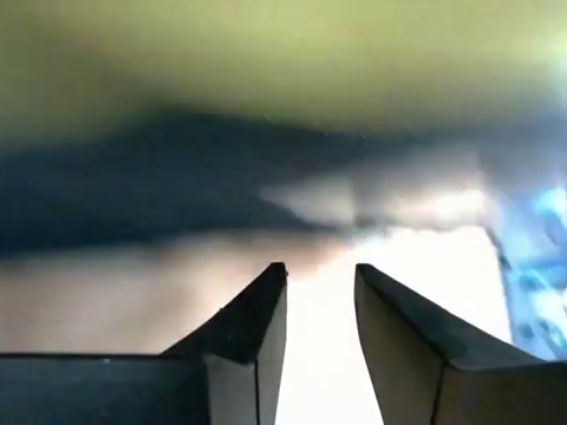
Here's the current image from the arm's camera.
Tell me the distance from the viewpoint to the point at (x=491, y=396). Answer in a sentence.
Relative to the camera, the point at (x=491, y=396) sits at a depth of 4.4 cm.
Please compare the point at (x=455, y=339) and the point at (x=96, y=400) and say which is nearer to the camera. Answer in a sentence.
Weighing the point at (x=455, y=339) against the point at (x=96, y=400) for camera distance, the nearer is the point at (x=96, y=400).
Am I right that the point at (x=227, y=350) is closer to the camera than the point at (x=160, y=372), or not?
no
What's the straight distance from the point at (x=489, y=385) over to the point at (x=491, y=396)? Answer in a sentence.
Measured in 3D, the distance from the point at (x=489, y=385) to the point at (x=491, y=396) is 0.1 cm.
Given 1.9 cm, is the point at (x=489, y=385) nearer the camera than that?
no
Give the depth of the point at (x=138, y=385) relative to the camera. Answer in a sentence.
The photo places the point at (x=138, y=385) at a depth of 3.4 cm.
